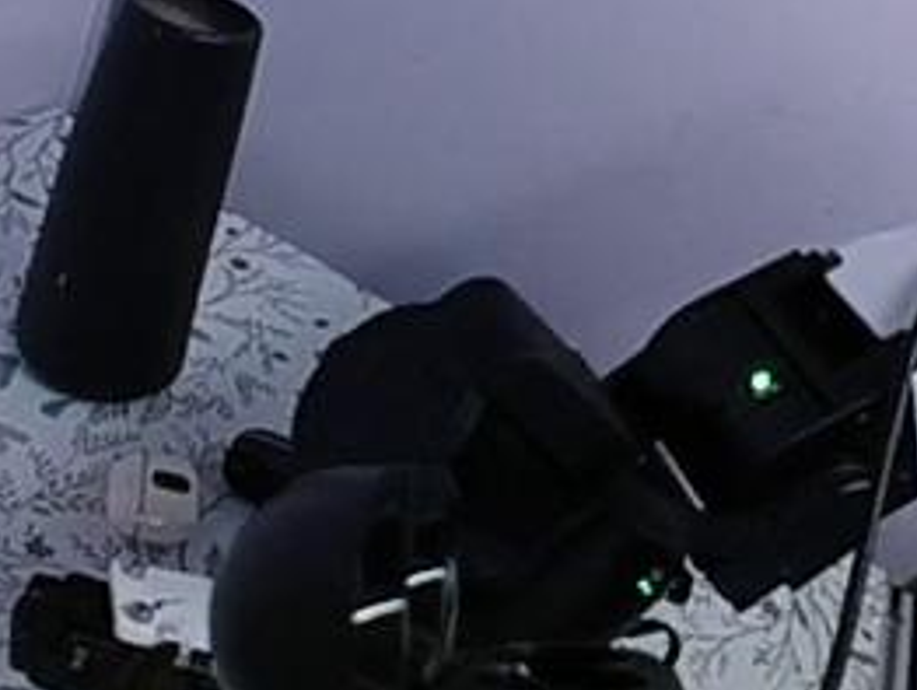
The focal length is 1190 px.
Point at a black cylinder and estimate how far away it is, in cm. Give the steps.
Pixel: (127, 225)
Endpoints: (60, 171), (220, 212)
Size in the image = √((220 − 60)² + (212 − 171)²) = 165 px
True size ≈ 8.3 cm
Distance from the camera = focal length × true size / size in the image = 1190 × 8.3 / 165 = 59.9 cm
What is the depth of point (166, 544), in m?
0.529
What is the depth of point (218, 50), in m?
0.536
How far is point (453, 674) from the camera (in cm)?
9.2
